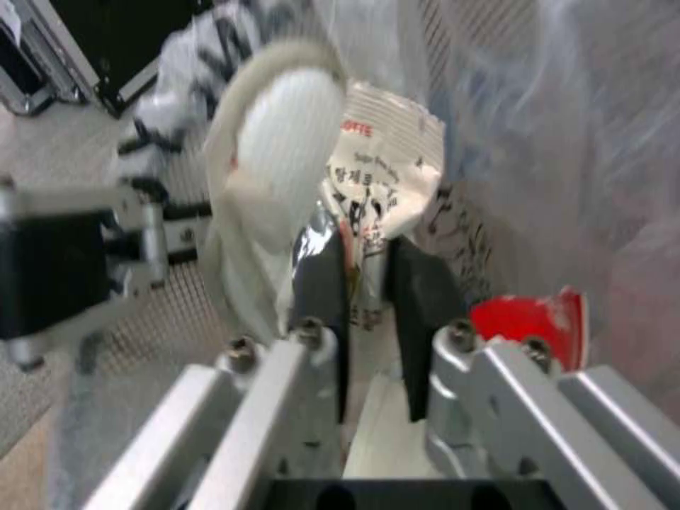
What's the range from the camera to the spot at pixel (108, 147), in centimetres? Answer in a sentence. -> The z-distance from the camera to the spot at pixel (108, 147) is 99.4 centimetres.
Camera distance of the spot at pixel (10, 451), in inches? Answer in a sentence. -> Along the camera's viewing axis, the spot at pixel (10, 451) is 21.1 inches out.
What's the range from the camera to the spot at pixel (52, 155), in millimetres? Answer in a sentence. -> Seen from the camera, the spot at pixel (52, 155) lies at a depth of 1066 millimetres.
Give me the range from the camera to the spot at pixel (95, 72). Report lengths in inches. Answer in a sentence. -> From the lens, the spot at pixel (95, 72) is about 39.5 inches away.
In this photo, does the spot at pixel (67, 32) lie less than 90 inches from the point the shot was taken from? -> yes
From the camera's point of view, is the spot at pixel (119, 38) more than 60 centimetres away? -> yes
